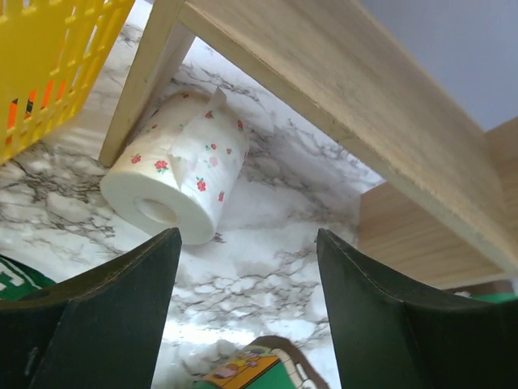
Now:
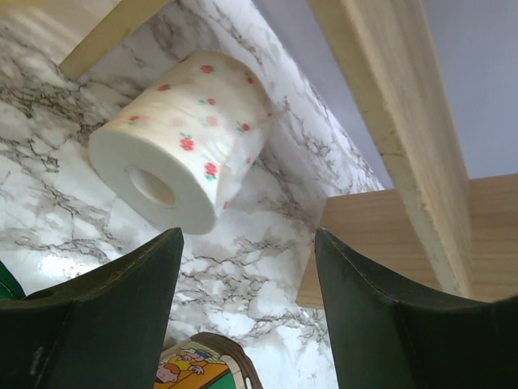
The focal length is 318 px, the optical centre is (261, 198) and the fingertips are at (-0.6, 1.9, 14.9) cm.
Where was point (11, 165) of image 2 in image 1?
[82, 239]
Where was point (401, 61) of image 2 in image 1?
[334, 63]
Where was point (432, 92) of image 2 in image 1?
[391, 72]
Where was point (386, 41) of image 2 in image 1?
[308, 56]
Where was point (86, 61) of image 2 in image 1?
[112, 150]
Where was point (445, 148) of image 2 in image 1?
[427, 114]
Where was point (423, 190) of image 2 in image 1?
[392, 158]
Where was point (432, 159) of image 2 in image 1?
[404, 129]
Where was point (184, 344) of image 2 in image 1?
[244, 348]
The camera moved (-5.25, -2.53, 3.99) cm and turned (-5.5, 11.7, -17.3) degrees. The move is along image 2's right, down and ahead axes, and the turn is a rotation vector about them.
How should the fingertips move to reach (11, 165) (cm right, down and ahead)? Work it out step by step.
Match in image 1: (82, 239)
Lens distortion: small
With the camera's turn undone = (82, 239) rotated by (5.5, -11.7, 17.3) degrees = (-16, 138)
Parallax in x = -16 - 11 = -27 px
Pixels from centre = -16 - 261 = -277 px
Depth = (focal length * move right - pixels from centre * move ahead) / parallax = (318 * (-5.25) - (-277) * 3.99) / (-27) = (-1669.5 - (-1105.23)) / (-27) = -564.27 / (-27) = 20.9 cm
Right of the camera ~ -16.7 cm
Down from the camera ~ -2.2 cm
Offset = (right, down, depth) - fingertips = (-16.7, -2.2, 20.9) - (-0.6, 1.9, 14.9) = (-16.1, -4.1, 6.0) cm
Is that point where the fingertips would close? no
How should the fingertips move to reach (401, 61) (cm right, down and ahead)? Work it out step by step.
Match in image 1: (334, 63)
Lens distortion: small
With the camera's turn undone = (334, 63) rotated by (5.5, -11.7, 17.3) degrees = (312, 51)
Parallax in x = 312 - 401 = -89 px
Pixels from centre = 312 - 261 = 51 px
Depth = (focal length * move right - pixels from centre * move ahead) / parallax = (318 * (-5.25) - 51 * 3.99) / (-89) = (-1669.5 - 203.49) / (-89) = -1872.99 / (-89) = 21.0 cm
Right of the camera ~ 9.4 cm
Down from the camera ~ -9.1 cm
Offset = (right, down, depth) - fingertips = (9.4, -9.1, 21.0) - (-0.6, 1.9, 14.9) = (10.0, -11.0, 6.1) cm
Is that point where the fingertips would close? no
